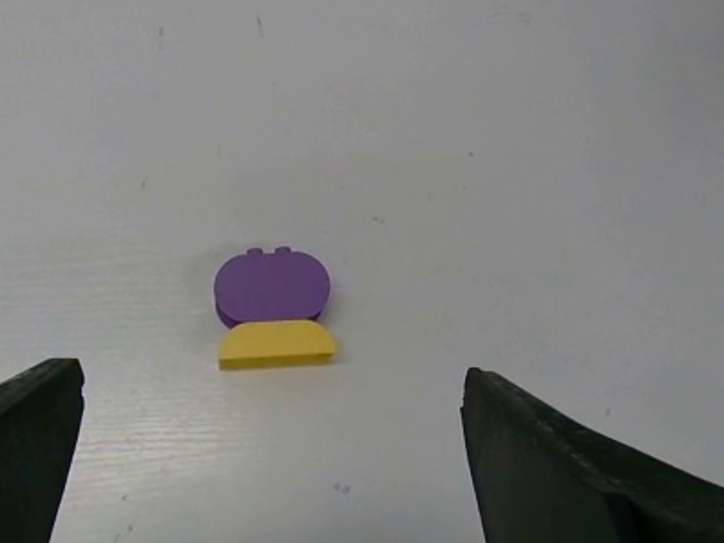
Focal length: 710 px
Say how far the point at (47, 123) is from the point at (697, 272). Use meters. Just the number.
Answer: 0.416
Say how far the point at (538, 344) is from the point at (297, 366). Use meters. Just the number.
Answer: 0.145
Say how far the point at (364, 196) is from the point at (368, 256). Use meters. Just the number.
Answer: 0.039
